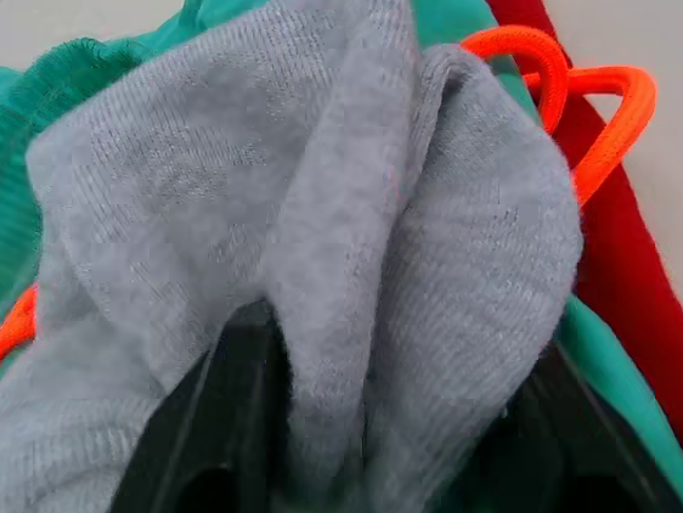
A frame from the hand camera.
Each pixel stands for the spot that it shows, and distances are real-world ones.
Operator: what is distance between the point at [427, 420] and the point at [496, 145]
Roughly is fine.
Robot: Close to 46 millimetres.
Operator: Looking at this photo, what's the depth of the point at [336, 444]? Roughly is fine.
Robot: Depth: 70 millimetres.
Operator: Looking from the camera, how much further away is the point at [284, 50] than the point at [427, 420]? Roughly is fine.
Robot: The point at [284, 50] is farther by 21 millimetres.
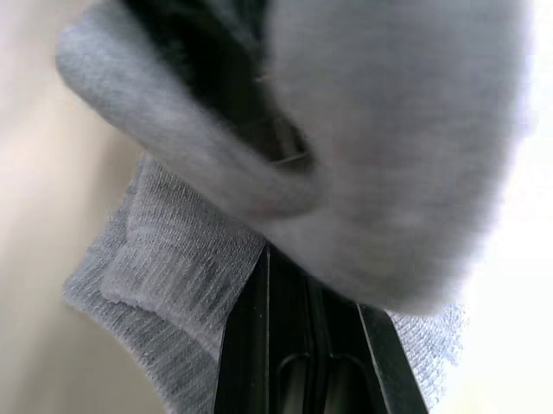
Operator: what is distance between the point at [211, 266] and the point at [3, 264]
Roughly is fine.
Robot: Close to 69 millimetres.
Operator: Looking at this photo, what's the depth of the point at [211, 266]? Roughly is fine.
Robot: Depth: 85 millimetres.
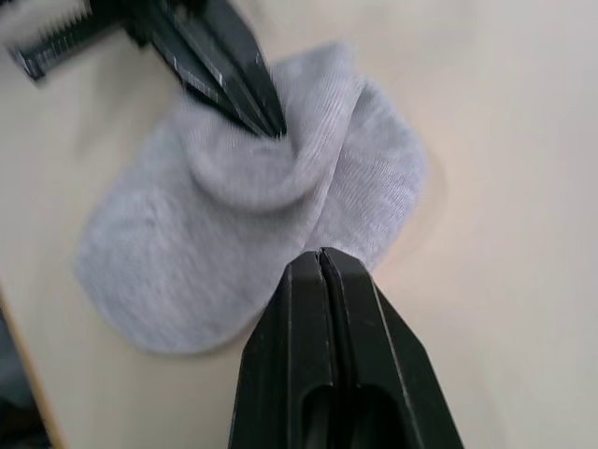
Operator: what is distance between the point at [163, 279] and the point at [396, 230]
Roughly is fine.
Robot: Close to 74 millimetres.
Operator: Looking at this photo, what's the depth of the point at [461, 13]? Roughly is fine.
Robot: Depth: 157 millimetres.
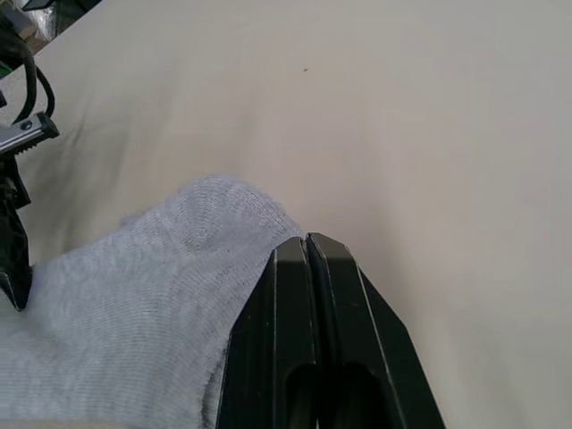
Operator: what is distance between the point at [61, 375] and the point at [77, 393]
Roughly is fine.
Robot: Close to 14 millimetres.
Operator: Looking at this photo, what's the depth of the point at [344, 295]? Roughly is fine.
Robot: Depth: 67 millimetres.
